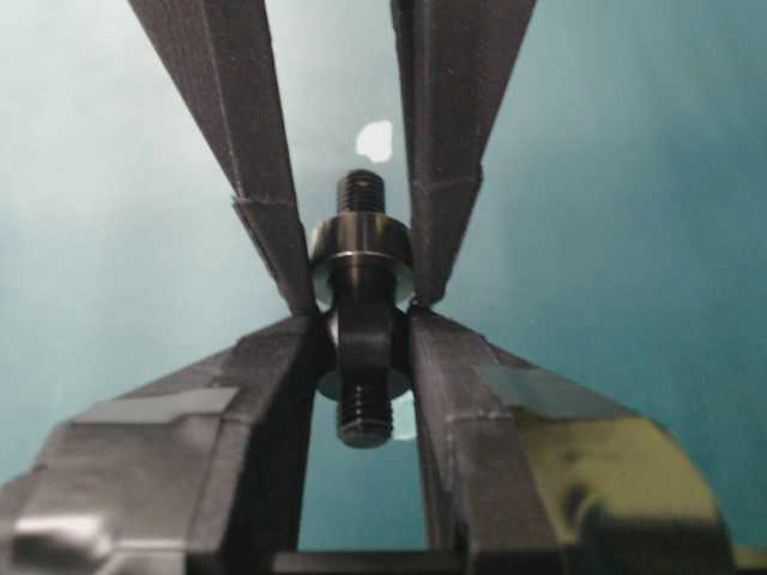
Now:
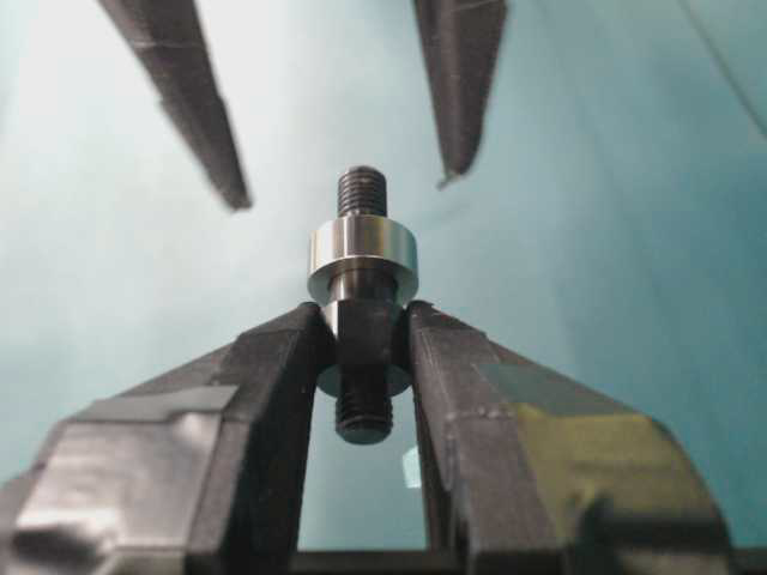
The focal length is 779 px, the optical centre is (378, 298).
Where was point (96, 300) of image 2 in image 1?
[41, 189]
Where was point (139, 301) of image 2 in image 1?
[92, 196]
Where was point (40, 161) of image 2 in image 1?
out of view
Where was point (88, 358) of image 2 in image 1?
[30, 259]
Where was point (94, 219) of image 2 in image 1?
[40, 88]
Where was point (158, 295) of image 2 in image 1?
[115, 191]
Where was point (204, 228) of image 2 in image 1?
[171, 114]
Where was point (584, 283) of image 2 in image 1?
[604, 232]
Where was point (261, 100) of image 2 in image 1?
out of view
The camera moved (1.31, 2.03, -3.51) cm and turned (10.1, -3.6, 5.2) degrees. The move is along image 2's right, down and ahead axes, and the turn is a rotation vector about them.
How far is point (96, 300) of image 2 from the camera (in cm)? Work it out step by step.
Same point in image 1: (41, 189)
Lens distortion: small
With the camera's turn undone = (41, 189) rotated by (-10.1, 3.6, -5.2) degrees = (97, 356)
Parallax in y = 356 - 300 = 56 px
Pixels from centre = 356 - 298 = 58 px
Depth = (focal length * move down - pixels from centre * move ahead) / parallax = (779 * 2.03 - 58 * (-3.51)) / 56 = (1581.37 - (-203.58)) / 56 = 1784.95 / 56 = 31.9 cm
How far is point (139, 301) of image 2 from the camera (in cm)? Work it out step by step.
Same point in image 1: (92, 196)
Lens distortion: small
With the camera's turn undone = (92, 196) rotated by (-10.1, 3.6, -5.2) degrees = (146, 358)
Parallax in y = 358 - 301 = 57 px
Pixels from centre = 358 - 298 = 60 px
Depth = (focal length * move down - pixels from centre * move ahead) / parallax = (779 * 2.03 - 60 * (-3.51)) / 57 = (1581.37 - (-210.6)) / 57 = 1791.97 / 57 = 31.4 cm
